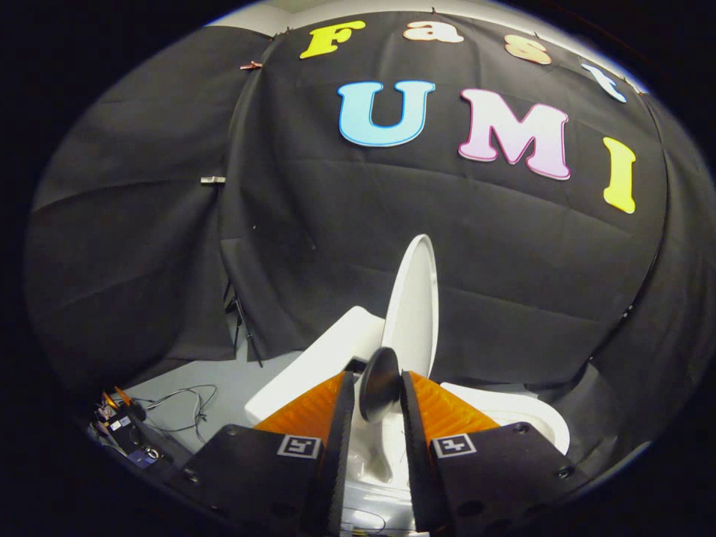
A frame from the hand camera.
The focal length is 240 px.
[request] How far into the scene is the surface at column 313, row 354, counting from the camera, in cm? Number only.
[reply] 37.3
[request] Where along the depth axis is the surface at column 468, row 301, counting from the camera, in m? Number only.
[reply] 0.741
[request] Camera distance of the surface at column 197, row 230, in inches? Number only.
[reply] 35.6
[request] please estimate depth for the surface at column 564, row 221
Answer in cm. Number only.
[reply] 52.6
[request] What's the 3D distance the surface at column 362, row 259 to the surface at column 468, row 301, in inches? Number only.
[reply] 15.5
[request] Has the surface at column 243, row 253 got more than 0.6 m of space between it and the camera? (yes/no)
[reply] yes
